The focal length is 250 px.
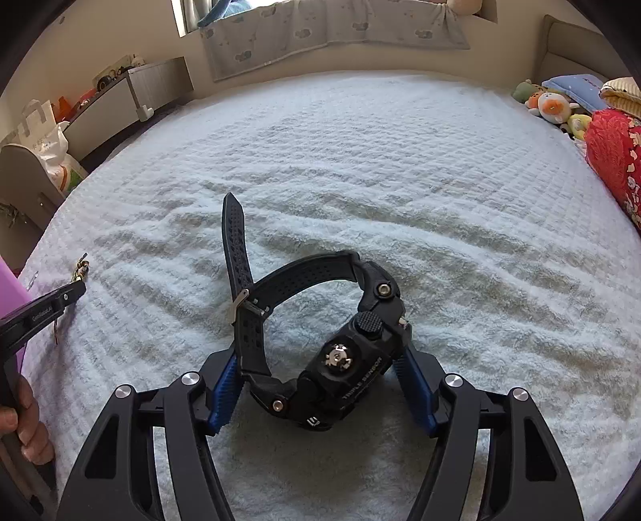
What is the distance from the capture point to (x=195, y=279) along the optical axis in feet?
0.494

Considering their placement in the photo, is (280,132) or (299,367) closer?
(299,367)

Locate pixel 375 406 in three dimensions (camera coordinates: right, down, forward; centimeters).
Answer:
(2.4, 5.9, 9.6)

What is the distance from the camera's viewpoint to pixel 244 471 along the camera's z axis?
0.081 m

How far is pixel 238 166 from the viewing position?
0.247 metres

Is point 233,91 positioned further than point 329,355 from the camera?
Yes

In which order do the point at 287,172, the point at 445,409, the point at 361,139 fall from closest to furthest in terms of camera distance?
the point at 445,409
the point at 287,172
the point at 361,139

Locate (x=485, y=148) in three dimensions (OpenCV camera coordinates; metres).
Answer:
(0.218, -0.166, 0.242)

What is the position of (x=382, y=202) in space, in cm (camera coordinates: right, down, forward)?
(4.6, -5.4, 17.8)

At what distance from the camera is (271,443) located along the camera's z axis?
3.53 inches

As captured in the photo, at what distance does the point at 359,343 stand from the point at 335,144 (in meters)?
0.244

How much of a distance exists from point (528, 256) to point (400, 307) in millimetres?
129

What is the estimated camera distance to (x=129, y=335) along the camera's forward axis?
13.0 centimetres

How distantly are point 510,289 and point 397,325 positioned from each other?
9.5cm

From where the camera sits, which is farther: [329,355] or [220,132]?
[220,132]

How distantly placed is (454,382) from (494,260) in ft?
0.341

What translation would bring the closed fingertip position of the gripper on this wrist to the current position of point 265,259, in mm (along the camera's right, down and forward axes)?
(-37, -45, 24)

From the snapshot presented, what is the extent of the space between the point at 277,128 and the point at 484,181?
11.13 inches

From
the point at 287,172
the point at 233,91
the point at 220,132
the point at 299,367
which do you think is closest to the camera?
the point at 299,367

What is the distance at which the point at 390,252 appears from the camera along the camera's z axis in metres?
0.145

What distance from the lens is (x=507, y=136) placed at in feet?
0.916

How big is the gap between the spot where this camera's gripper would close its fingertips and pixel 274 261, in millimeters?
58

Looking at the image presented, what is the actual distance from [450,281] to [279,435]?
121 millimetres

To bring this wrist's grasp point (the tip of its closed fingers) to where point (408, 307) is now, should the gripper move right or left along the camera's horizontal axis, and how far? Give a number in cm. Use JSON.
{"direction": "right", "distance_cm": 4.5}

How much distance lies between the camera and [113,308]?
146 mm

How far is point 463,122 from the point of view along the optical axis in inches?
12.09

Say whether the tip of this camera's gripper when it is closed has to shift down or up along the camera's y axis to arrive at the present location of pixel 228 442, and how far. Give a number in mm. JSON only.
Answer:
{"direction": "down", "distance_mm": 43}
